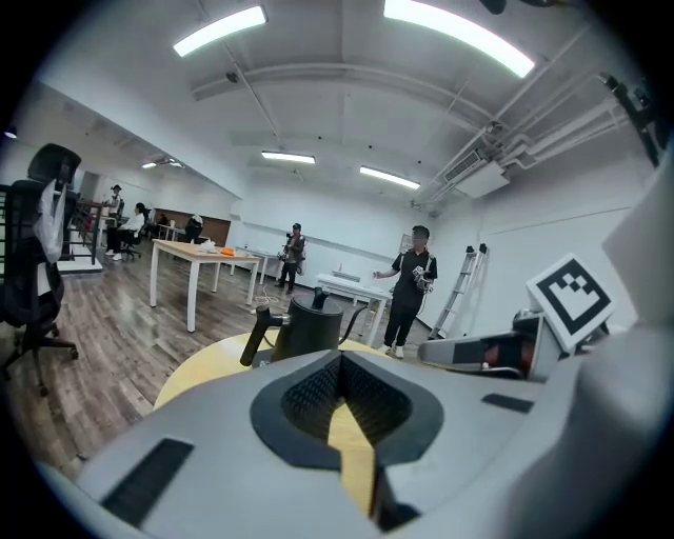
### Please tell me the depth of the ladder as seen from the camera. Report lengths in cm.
246 centimeters

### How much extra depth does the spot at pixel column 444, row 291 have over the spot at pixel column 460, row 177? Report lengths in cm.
104 centimeters

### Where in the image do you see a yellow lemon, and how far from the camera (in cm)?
I'd need a view that shows the yellow lemon, and this one doesn't.

